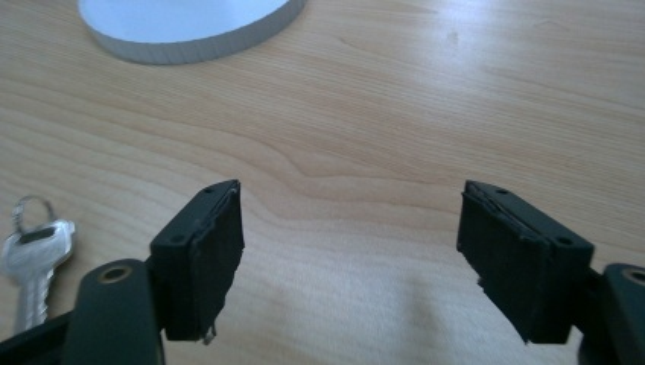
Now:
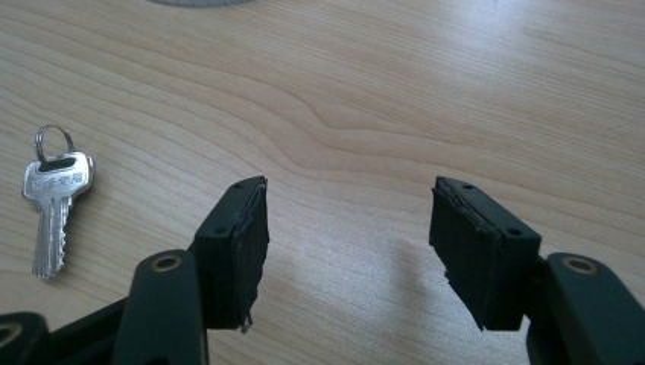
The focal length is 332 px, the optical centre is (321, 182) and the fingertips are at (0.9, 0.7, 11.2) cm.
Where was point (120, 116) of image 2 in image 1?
[101, 179]
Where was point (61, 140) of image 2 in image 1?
[42, 210]
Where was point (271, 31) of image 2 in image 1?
[246, 84]
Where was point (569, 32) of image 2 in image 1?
[526, 68]
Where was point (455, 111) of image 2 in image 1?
[427, 152]
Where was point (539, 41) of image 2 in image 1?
[499, 78]
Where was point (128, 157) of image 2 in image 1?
[109, 220]
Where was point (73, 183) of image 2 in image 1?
[54, 252]
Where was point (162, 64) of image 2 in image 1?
[141, 123]
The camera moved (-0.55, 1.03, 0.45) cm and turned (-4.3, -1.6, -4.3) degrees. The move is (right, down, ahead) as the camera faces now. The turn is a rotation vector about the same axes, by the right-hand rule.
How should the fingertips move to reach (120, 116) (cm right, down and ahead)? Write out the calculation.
In image 1: (101, 179)
Lens distortion: small
With the camera's turn undone = (101, 179) rotated by (4.3, 1.6, 4.3) degrees = (115, 138)
Disparity in y = 138 − 116 = 22 px
Pixels from centre = 138 − 182 = -44 px
Depth = (focal length × move down − pixels from centre × move ahead) ÷ disparity = (332 × 1.03 − (-44) × 0.45) ÷ 22 = (341.96 − (-19.8)) ÷ 22 = 361.76 ÷ 22 = 16.4 cm
Right of the camera = (x − centre x) × depth ÷ focal length = (120 − 321) × 16.4 ÷ 332 = -9.9 cm
Down from the camera = (y − centre y) × depth ÷ focal length = (116 − 182) × 16.4 ÷ 332 = -3.3 cm
Offset = (right, down, depth) − fingertips = (-9.9, -3.3, 16.4) − (0.9, 0.7, 11.2) = (-10.8, -4.0, 5.2) cm
Would the fingertips close on that exact spot? no
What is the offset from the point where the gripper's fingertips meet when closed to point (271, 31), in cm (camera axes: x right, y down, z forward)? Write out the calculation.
In image 1: (246, 84)
Lens distortion: small
With the camera's turn undone = (246, 84) rotated by (4.3, 1.6, 4.3) degrees = (262, 52)
Disparity in y = 52 − 31 = 21 px
Pixels from centre = 52 − 182 = -130 px
Depth = (focal length × move down − pixels from centre × move ahead) ÷ disparity = (332 × 1.03 − (-130) × 0.45) ÷ 21 = (341.96 − (-58.5)) ÷ 21 = 400.46 ÷ 21 = 19.1 cm
Right of the camera = (x − centre x) × depth ÷ focal length = (271 − 321) × 19.1 ÷ 332 = -2.9 cm
Down from the camera = (y − centre y) × depth ÷ focal length = (31 − 182) × 19.1 ÷ 332 = -8.7 cm
Offset = (right, down, depth) − fingertips = (-2.9, -8.7, 19.1) − (0.9, 0.7, 11.2) = (-3.8, -9.4, 7.9) cm
Would the fingertips close on that exact spot? no
